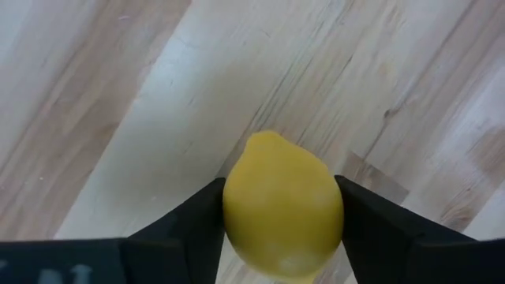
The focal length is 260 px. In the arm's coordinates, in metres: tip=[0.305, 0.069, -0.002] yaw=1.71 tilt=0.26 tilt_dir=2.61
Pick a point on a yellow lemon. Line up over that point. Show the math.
Yellow lemon: pixel (282, 207)
Going straight down, the gripper lands at: (278, 189)
Gap right in the picture ≈ -0.007 m
Gap up in the picture ≈ 0.005 m (as if seen from straight overhead; perspective puts the point's pixel below the landing spot)
Picture right, in the arm's axes = (cos(yaw), sin(yaw)) = (cos(1.71), sin(1.71)) = (-0.139, 0.990)
Picture up, in the arm's axes = (-sin(yaw), cos(yaw)) = (-0.990, -0.139)
Move = gap right × picture right + gap up × picture up = -0.007 × (-0.139, 0.990) + 0.005 × (-0.990, -0.139) = (-0.004, -0.008) m
Target = tip + move = (0.305, 0.069) + (-0.004, -0.008) = (0.301, 0.061) m
Distance to move = √((-0.004)² + (-0.008)²) = 0.009 m
Lined up before moving (within 0.02 m)? 0.009 < 0.02, so yes
